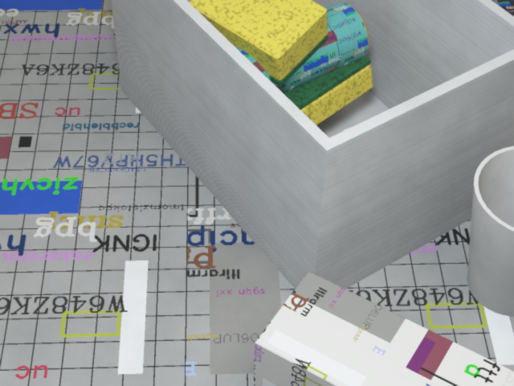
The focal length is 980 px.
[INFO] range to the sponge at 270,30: 758 mm.
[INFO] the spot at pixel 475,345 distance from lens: 728 mm.
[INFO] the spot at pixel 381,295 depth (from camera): 758 mm.
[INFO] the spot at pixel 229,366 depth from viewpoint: 712 mm.
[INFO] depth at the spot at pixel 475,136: 726 mm.
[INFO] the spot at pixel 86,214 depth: 810 mm.
